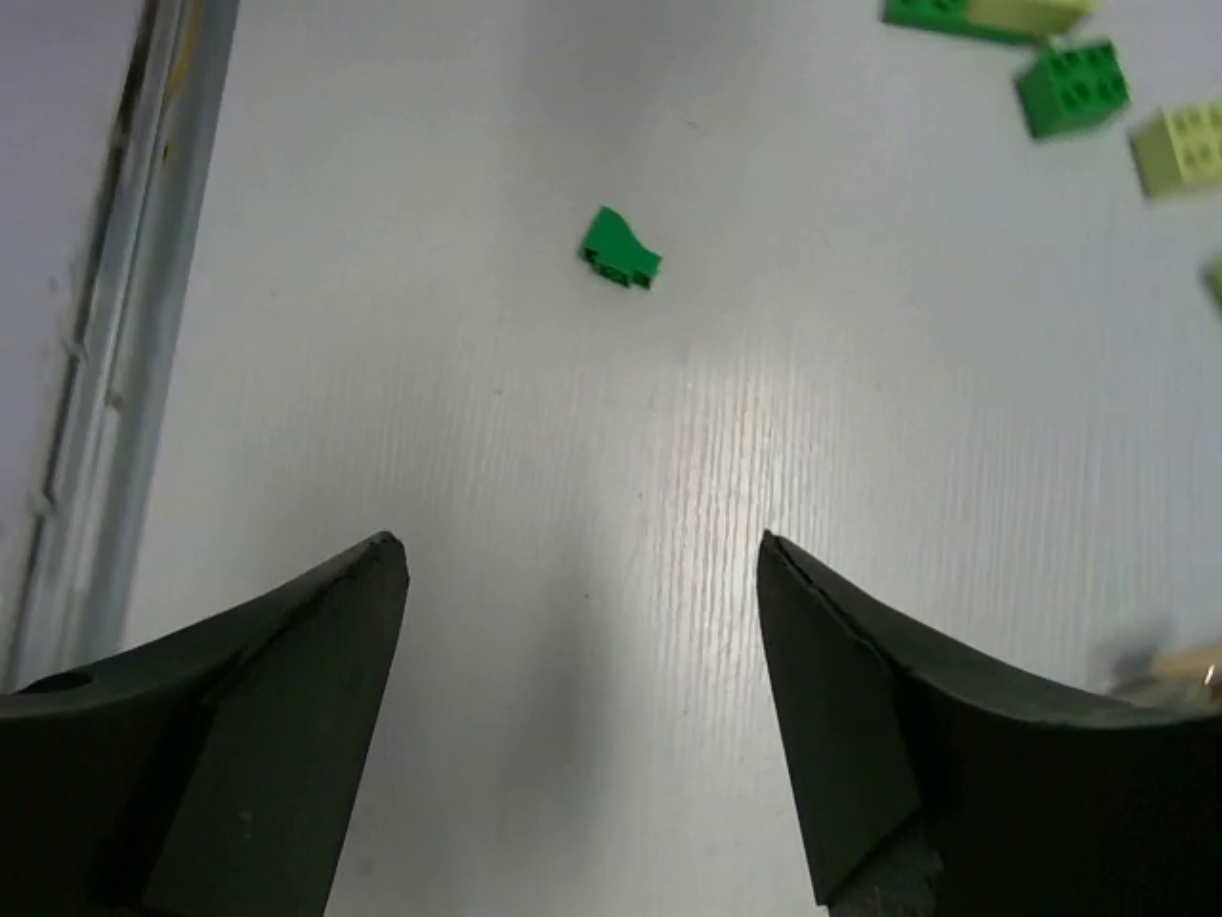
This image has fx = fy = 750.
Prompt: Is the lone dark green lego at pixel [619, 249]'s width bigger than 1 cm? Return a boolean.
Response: True

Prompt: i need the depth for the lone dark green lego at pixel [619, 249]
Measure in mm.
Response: Roughly 301 mm from the viewpoint.

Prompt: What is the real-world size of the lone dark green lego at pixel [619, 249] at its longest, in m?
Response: About 0.035 m, I think.

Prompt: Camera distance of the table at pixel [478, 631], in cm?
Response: That's 29.5 cm.

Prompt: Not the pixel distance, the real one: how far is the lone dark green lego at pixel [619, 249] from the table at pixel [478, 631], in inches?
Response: It's about 6.4 in.

